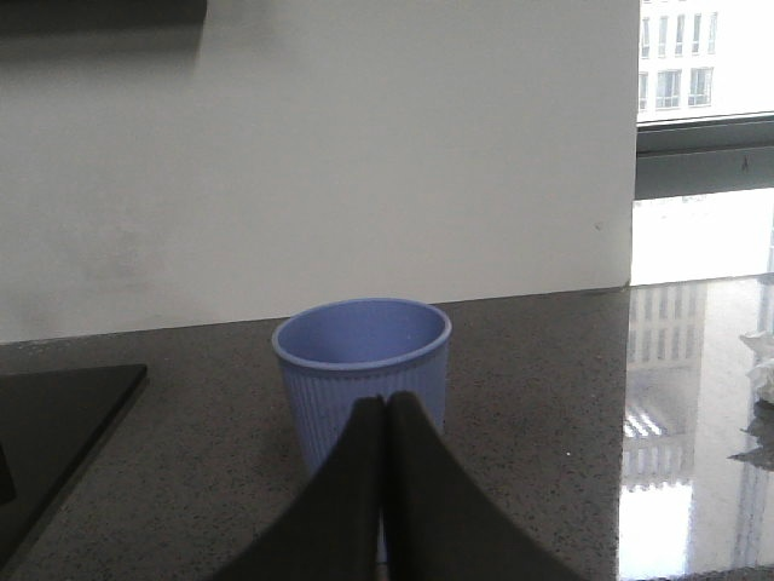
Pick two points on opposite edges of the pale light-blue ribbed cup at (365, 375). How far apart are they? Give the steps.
Real size ~ 7.0 cm
Opposite edges: (287, 397), (447, 354)
Size in the image = sqrt((447 - 287)**2 + (397 - 354)**2) = 166 px
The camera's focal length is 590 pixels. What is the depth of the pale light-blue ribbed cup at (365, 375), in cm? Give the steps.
Distance = focal length * real size / size in the image = 590 * 7.0 / 166 = 24.9 cm
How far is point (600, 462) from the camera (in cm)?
33.5
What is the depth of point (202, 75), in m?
0.533
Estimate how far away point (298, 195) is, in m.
0.568
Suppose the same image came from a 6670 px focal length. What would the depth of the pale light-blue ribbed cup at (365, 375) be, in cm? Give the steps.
Distance = focal length * real size / size in the image = 6670 * 7.0 / 166 = 281.3 cm
